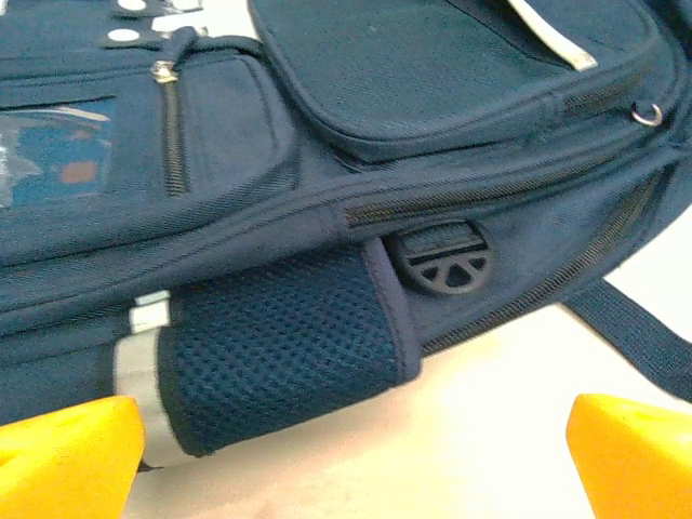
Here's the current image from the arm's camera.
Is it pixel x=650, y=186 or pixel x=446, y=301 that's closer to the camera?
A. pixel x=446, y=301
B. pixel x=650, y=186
A
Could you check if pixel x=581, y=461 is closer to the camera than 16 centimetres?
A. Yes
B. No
A
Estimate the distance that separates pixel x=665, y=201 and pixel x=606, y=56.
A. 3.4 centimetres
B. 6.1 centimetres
B
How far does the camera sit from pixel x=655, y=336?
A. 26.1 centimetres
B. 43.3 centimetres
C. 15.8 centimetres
C
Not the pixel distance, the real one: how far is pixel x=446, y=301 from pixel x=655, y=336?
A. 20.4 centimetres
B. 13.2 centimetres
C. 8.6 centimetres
C
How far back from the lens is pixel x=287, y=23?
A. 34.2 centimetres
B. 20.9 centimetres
B
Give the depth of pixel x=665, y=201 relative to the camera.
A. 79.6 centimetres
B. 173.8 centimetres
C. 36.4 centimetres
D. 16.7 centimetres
D
